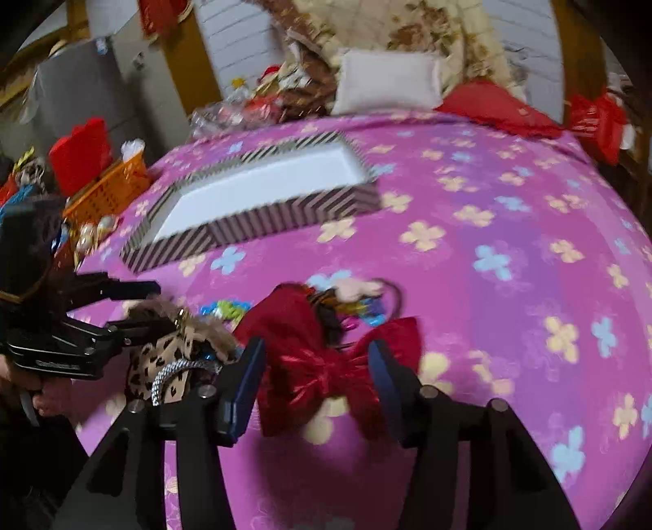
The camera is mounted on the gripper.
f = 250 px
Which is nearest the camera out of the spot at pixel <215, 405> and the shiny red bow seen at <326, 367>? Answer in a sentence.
When the spot at pixel <215, 405> and the shiny red bow seen at <326, 367> are compared by distance to the camera, the closer is the spot at pixel <215, 405>.
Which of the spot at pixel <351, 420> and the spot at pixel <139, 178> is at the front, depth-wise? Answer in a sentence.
Looking at the spot at pixel <351, 420> and the spot at pixel <139, 178>, what sits nearer the lens is the spot at pixel <351, 420>.
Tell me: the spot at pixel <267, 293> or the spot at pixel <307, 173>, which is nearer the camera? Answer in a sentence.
The spot at pixel <267, 293> and the spot at pixel <307, 173> differ in depth, and the closer of them is the spot at pixel <267, 293>.
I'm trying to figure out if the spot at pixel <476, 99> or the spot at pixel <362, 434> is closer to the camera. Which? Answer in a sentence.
Looking at the spot at pixel <476, 99> and the spot at pixel <362, 434>, what sits nearer the lens is the spot at pixel <362, 434>.
